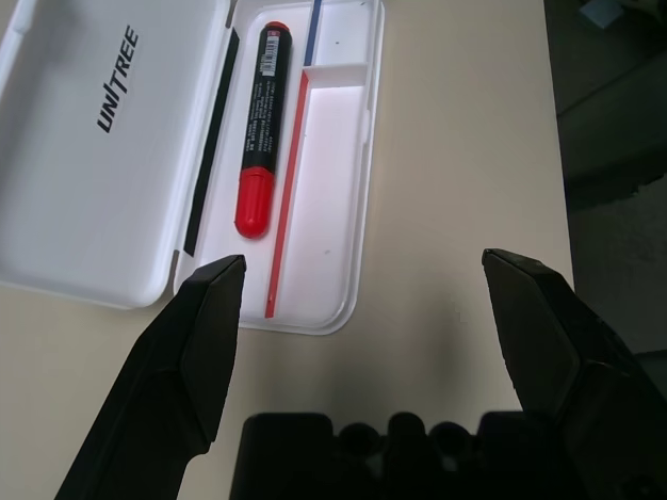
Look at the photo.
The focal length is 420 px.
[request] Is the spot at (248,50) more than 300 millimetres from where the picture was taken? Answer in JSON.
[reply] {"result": false}
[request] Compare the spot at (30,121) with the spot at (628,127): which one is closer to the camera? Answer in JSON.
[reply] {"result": "spot at (30,121)"}
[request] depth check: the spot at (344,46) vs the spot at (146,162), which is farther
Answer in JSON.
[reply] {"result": "spot at (344,46)"}
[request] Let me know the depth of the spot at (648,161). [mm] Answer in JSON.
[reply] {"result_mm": 345}
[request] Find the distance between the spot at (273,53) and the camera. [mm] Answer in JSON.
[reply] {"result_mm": 229}
